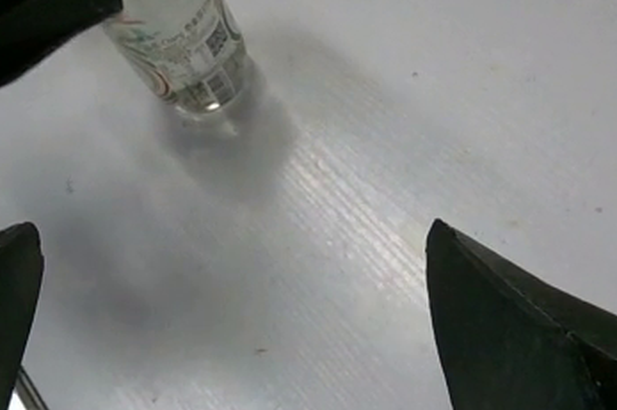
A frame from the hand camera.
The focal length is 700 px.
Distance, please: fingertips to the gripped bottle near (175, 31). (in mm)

227

